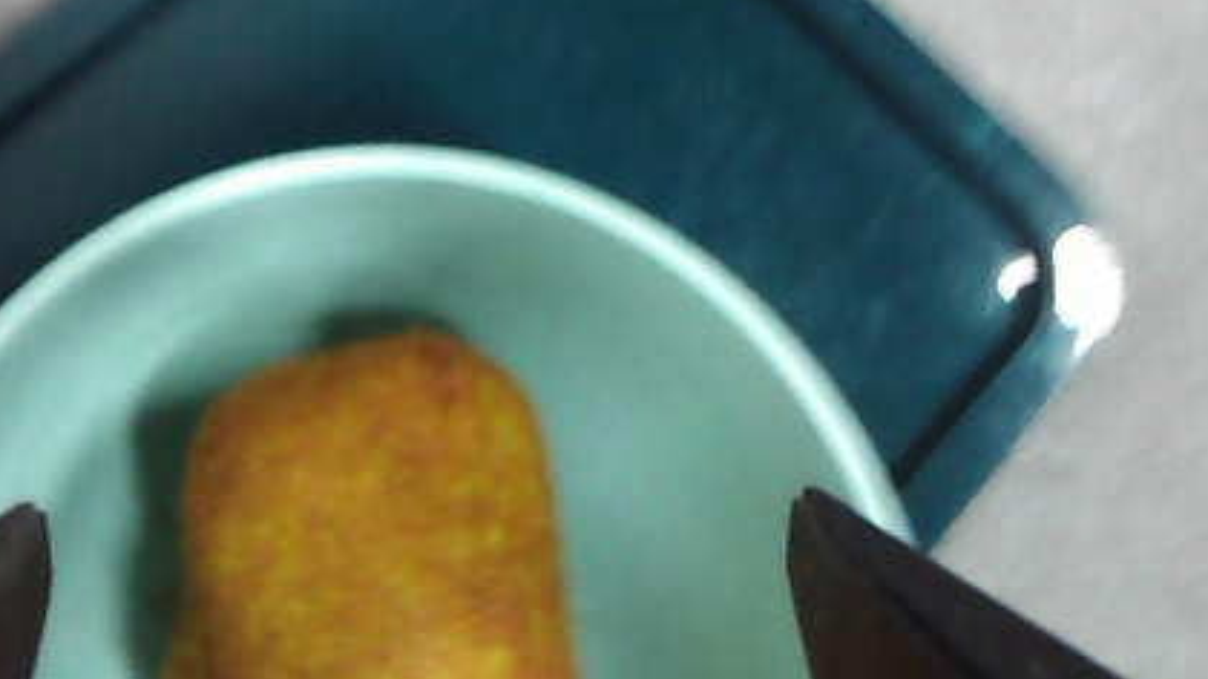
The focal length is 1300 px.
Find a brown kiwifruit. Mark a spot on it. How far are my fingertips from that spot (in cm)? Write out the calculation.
Where the fingertips would meet: at (435, 534), depth ≈ 12.3 cm
Brown kiwifruit: at (378, 614), depth ≈ 15.7 cm
Ahead = object depth − fingertip depth = 15.7 − 12.3 = 3.4 cm
Right of the fingertips ≈ -0.7 cm
Down from the fingertips ≈ 1.8 cm
Distance = √(ahead² + right² + down²) = √(3.4² + (-0.7)² + 1.8²) = 3.9 cm
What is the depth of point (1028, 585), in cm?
22.0
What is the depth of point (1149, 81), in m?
0.253
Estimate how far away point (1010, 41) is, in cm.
25.1
